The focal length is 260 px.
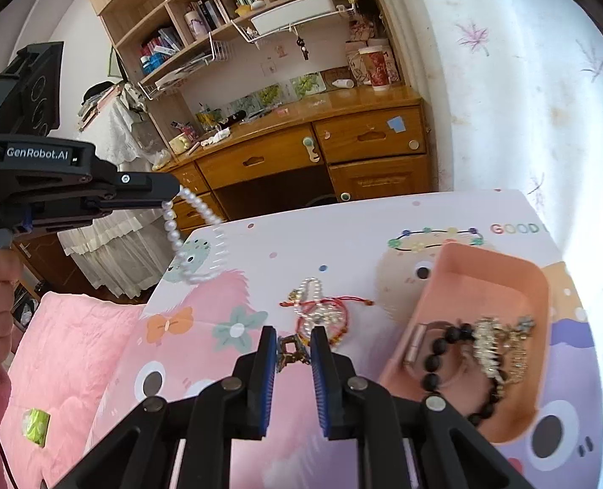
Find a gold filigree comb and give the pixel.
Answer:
(490,347)

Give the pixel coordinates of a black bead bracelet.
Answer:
[444, 360]

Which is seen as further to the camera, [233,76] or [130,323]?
[233,76]

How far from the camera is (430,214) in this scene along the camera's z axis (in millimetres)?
345

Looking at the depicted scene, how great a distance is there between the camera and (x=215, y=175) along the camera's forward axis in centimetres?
96.9

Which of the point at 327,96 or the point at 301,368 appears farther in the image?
the point at 327,96

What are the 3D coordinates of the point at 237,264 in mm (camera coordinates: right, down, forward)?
(-102, 31, 405)

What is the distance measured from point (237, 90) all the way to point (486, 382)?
1490 mm

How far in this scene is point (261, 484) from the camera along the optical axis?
15.5 cm

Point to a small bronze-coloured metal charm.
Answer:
(290, 353)

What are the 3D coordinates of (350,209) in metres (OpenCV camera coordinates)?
(0.079, -0.057, 0.413)

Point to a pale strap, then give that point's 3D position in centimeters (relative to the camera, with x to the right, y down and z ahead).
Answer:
(418,343), at (10.1, 8.2, 19.2)

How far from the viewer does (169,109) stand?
1.156m

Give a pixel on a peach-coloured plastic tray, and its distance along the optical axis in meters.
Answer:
(499, 271), 0.214 meters

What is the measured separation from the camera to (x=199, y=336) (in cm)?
31.7

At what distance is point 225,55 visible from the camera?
90.8cm

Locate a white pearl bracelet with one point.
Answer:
(190, 237)

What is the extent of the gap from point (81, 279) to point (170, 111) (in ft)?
8.280

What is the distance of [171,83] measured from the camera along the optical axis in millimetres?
868

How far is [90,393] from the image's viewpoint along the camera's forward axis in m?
0.442

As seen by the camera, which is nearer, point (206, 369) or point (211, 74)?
point (206, 369)

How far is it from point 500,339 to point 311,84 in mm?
1288

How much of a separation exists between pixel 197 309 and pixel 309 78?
3.902ft
